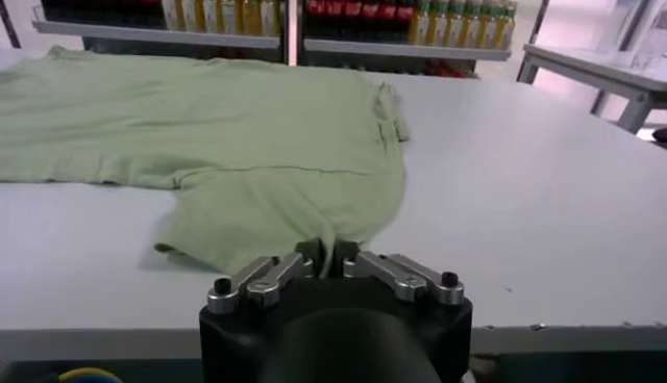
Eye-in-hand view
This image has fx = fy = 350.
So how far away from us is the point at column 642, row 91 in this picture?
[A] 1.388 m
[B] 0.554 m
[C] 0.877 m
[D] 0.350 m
[C]
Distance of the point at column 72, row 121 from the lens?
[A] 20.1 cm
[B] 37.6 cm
[B]
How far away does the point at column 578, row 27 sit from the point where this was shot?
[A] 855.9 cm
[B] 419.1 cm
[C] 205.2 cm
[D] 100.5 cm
[C]
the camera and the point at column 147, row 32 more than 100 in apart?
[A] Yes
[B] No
[B]
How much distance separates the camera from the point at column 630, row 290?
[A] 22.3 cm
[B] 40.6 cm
[A]
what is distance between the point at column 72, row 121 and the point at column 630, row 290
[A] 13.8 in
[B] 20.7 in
[B]
